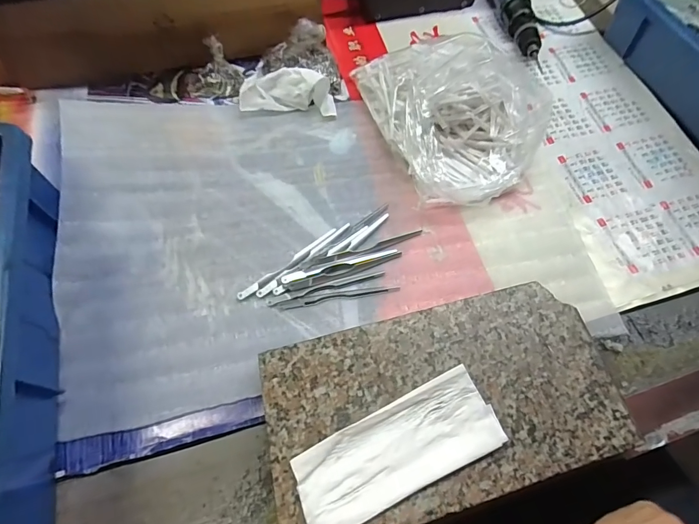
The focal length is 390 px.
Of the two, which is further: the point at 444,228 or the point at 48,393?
the point at 444,228

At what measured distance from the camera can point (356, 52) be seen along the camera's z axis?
1.618ft

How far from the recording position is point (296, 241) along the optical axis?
14.69 inches

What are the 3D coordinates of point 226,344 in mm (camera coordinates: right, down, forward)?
(-98, 67, 332)

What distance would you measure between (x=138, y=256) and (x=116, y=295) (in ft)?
0.127

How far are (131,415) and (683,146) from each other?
58.2 centimetres

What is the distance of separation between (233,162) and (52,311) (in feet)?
0.654

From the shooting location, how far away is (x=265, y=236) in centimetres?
37.8

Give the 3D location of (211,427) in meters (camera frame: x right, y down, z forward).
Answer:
(-0.100, 0.122, 0.302)

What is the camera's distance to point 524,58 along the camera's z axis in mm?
470

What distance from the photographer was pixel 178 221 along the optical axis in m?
0.392

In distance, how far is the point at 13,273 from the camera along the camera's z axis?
11.70 inches

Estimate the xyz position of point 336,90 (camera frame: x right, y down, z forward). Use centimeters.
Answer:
(-1.3, -19.8, 45.8)

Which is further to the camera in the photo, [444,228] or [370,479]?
[444,228]

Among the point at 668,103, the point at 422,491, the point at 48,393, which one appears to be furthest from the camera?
the point at 668,103

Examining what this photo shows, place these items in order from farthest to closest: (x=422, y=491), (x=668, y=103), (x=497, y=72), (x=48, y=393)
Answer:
(x=668, y=103), (x=497, y=72), (x=48, y=393), (x=422, y=491)

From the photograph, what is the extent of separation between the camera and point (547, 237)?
1.172 feet

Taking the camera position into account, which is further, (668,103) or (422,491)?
(668,103)

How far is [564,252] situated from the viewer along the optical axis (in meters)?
0.349

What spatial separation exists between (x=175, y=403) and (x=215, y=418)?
0.109 ft

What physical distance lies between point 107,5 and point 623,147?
560 millimetres

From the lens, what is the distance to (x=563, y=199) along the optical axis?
37.6cm

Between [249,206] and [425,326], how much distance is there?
0.209 meters
